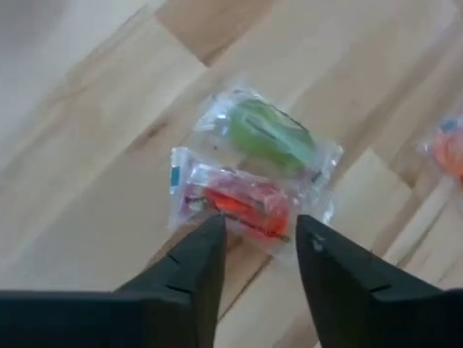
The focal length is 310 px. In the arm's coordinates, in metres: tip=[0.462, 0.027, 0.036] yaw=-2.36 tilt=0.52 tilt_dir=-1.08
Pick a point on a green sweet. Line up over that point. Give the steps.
Green sweet: at (273, 140)
Spot straight below the gripper: (243, 228)
Gap right in the image ≈ 0.015 m
Gap up in the image ≈ 0.044 m
Image right, in the arm's axes = (cos(yaw), sin(yaw)) = (cos(-2.36), sin(-2.36)) = (-0.710, -0.704)
Image up, in the arm's axes = (-sin(yaw), cos(yaw)) = (0.704, -0.710)
Move = gap right · image right + gap up · image up = 0.015 · (-0.710, -0.704) + 0.044 · (0.704, -0.710) = (0.020, -0.042) m
New position = tip + move = (0.462, 0.027) + (0.020, -0.042) = (0.482, -0.015) m
Length of the move = √(0.020² + (-0.042)²) = 0.047 m
Already lined up (within 0.02 m)? 0.047 ≥ 0.02, so no
